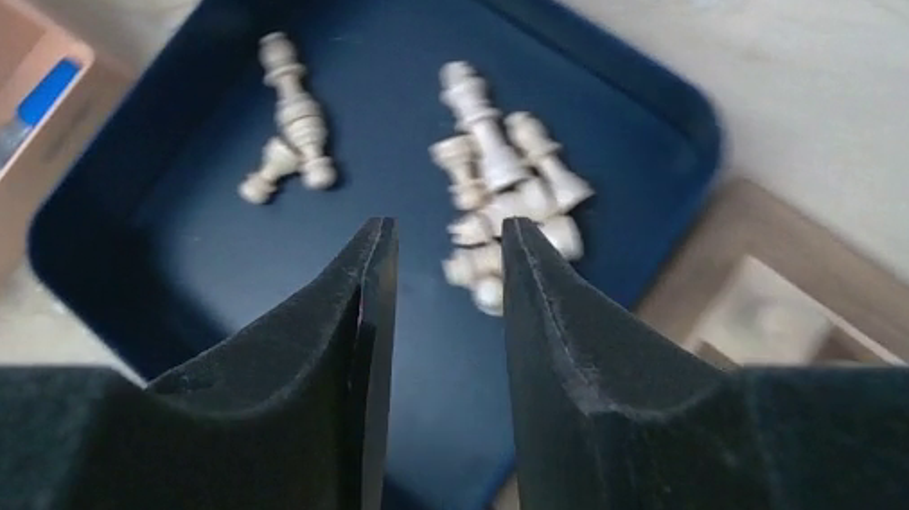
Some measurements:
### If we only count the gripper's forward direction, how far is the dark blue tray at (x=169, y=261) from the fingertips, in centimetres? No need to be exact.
8cm or so.

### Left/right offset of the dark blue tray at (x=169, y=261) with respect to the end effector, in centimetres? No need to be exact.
Roughly 12cm to the left.

